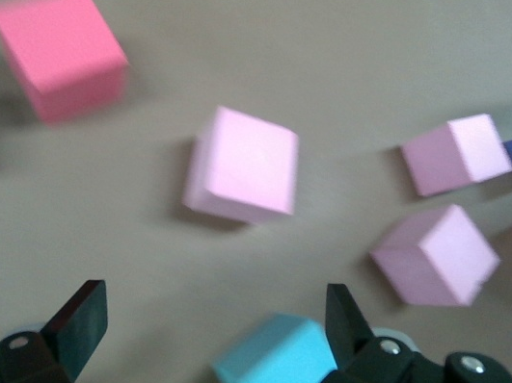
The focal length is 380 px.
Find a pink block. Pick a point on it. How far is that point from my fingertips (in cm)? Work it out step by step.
Where the fingertips would meet: at (216, 302), depth ≈ 16.4 cm
Pink block: at (437, 260), depth ≈ 29.5 cm
Ahead = object depth - fingertip depth = 29.5 - 16.4 = 13.1 cm
Right of the fingertips ≈ 16.7 cm
Down from the fingertips ≈ 1.7 cm
Straight-line distance = √(ahead² + right² + down²) = √(13.1² + 16.7² + 1.7²) = 21.3 cm
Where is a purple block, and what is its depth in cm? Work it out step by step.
Location: (463, 152)
Edge pixels: (445, 124), (467, 185)
Apparent span = √((467 - 445)² + (185 - 124)²) = 65 px
True span ≈ 5.9 cm
Depth = focal length · true span / apparent span = 380 · 5.9 / 65 = 34.5 cm
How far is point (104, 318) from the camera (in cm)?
15.0
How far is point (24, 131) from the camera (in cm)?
26.6
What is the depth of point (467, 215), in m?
0.407
